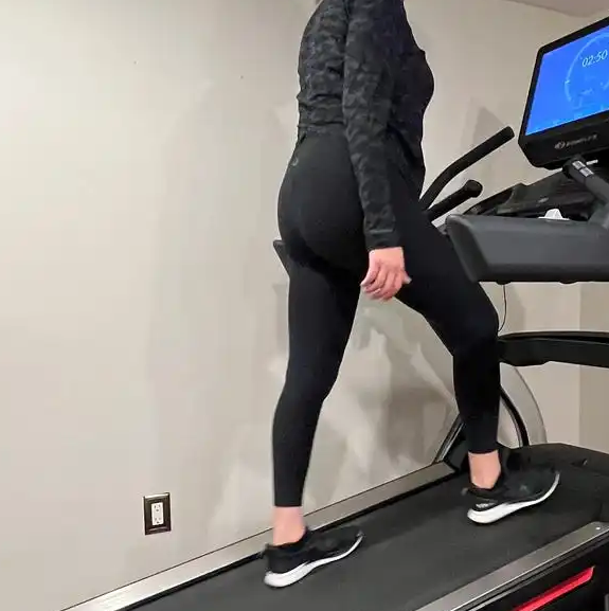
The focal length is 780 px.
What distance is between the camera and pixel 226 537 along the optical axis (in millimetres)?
2430

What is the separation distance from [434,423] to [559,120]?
1.20 m

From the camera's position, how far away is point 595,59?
1877mm

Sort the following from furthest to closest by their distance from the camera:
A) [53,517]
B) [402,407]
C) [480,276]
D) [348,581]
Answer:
[402,407]
[53,517]
[348,581]
[480,276]

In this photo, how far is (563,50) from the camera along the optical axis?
6.64ft

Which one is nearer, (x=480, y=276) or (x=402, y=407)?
(x=480, y=276)

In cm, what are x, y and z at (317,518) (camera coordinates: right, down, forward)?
(3, 57, 205)

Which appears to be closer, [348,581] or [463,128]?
[348,581]

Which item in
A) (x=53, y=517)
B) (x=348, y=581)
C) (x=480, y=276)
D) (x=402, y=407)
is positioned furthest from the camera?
(x=402, y=407)

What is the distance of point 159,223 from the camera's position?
2.37 meters

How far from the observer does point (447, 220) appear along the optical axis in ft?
4.70

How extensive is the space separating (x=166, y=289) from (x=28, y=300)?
378 mm

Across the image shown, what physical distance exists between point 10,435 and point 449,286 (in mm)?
1301

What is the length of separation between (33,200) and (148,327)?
1.51ft

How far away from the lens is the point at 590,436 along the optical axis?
2981 millimetres

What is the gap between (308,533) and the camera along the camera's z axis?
187 cm

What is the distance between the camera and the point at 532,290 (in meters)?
2.97

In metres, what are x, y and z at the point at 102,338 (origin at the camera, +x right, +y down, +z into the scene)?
(-0.58, 0.10, 2.31)

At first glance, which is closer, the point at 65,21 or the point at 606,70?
the point at 606,70

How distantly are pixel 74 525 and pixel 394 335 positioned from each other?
3.89 ft

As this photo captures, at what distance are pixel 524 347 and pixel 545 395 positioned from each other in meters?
1.16

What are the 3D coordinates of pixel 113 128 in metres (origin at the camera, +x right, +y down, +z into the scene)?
(-0.53, -0.49, 2.32)

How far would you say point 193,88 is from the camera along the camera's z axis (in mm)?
2403
